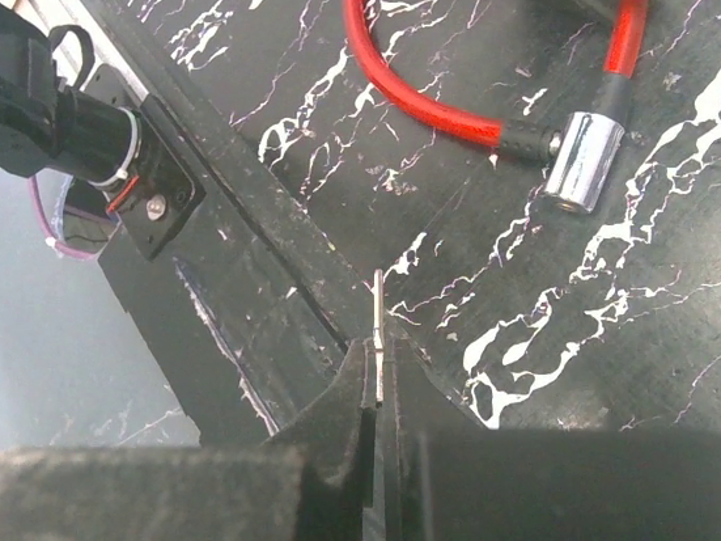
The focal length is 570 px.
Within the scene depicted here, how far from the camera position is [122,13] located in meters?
0.518

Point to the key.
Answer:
(378, 316)

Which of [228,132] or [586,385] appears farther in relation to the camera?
[228,132]

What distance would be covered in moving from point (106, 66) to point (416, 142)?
33.9cm

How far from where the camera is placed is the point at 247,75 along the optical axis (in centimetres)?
40.8

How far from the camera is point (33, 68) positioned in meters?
0.364

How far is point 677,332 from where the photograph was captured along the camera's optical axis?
229 millimetres

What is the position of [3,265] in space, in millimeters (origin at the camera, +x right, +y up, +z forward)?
(-341, 5, 557)

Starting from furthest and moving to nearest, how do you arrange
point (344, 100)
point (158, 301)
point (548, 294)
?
point (158, 301)
point (344, 100)
point (548, 294)

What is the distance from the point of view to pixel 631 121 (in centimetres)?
25.4

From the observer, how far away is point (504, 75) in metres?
0.295

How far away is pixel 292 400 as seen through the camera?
33.7cm

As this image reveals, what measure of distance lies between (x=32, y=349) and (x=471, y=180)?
41.7 centimetres

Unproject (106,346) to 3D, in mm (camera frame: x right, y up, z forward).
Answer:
(-194, -58, 443)

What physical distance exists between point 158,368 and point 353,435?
1.167ft

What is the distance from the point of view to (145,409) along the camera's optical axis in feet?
1.329

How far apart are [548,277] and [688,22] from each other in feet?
0.426

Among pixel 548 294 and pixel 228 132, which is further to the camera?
pixel 228 132
